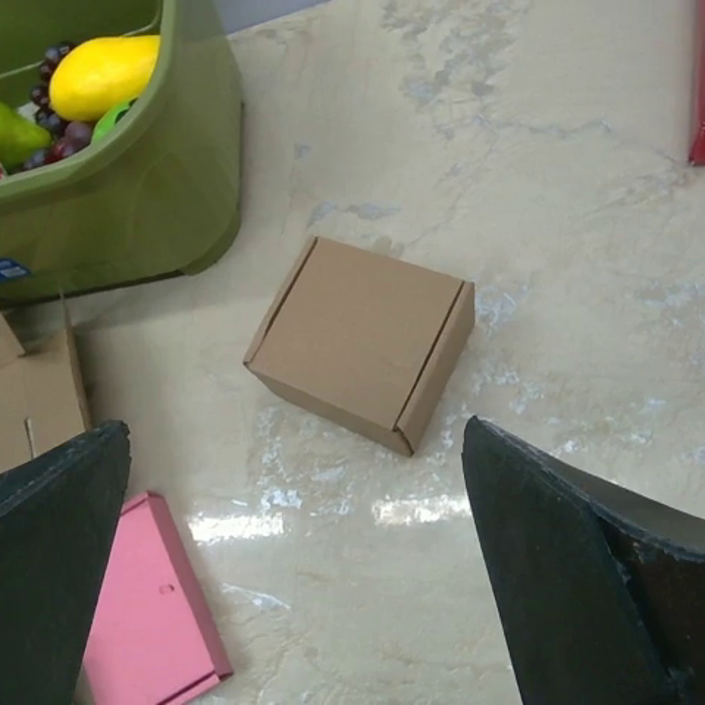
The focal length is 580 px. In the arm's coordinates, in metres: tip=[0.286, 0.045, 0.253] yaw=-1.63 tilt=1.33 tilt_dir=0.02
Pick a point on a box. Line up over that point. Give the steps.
Box: pixel (360, 341)
Going straight down, the gripper lands at: (420, 546)
Gap right in the picture ≈ -0.017 m
Gap up in the picture ≈ 0.112 m
Picture right, in the arm's axes = (cos(yaw), sin(yaw)) = (cos(-1.63), sin(-1.63)) = (-0.059, -0.998)
Picture up, in the arm's axes = (-sin(yaw), cos(yaw)) = (0.998, -0.059)
Move = gap right × picture right + gap up × picture up = -0.017 × (-0.059, -0.998) + 0.112 × (0.998, -0.059) = (0.113, 0.010) m
Target = tip + move = (0.286, 0.045) + (0.113, 0.010) = (0.399, 0.055) m
Distance to move = √(0.113² + 0.010²) = 0.113 m
Lined up before the move (within 0.02 m)? 0.113 ≥ 0.02, so no
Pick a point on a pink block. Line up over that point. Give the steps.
Pink block: pixel (154, 652)
Going straight down, the gripper lands at: (420, 546)
Gap right in the picture ≈ -0.163 m
Gap up in the picture ≈ -0.060 m
Picture right, in the arm's axes = (cos(yaw), sin(yaw)) = (cos(-1.63), sin(-1.63)) = (-0.059, -0.998)
Picture up, in the arm's axes = (-sin(yaw), cos(yaw)) = (0.998, -0.059)
Move = gap right × picture right + gap up × picture up = -0.163 × (-0.059, -0.998) + (-0.060) × (0.998, -0.059) = (-0.050, 0.166) m
Target = tip + move = (0.286, 0.045) + (-0.050, 0.166) = (0.236, 0.211) m
Distance to move = √((-0.050)² + 0.166²) = 0.173 m
Lined up before the move (within 0.02 m)? 0.173 ≥ 0.02, so no
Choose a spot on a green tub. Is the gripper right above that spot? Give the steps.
Green tub: pixel (137, 209)
Going straight down, the gripper lands at: (420, 546)
Gap right in the picture ≈ -0.157 m
Gap up in the picture ≈ 0.215 m
Picture right, in the arm's axes = (cos(yaw), sin(yaw)) = (cos(-1.63), sin(-1.63)) = (-0.059, -0.998)
Picture up, in the arm's axes = (-sin(yaw), cos(yaw)) = (0.998, -0.059)
Move = gap right × picture right + gap up × picture up = -0.157 × (-0.059, -0.998) + 0.215 × (0.998, -0.059) = (0.224, 0.144) m
Target = tip + move = (0.286, 0.045) + (0.224, 0.144) = (0.510, 0.189) m
Distance to move = √(0.224² + 0.144²) = 0.266 m
Lined up (within 0.02 m)? 0.266 ≥ 0.02, so no
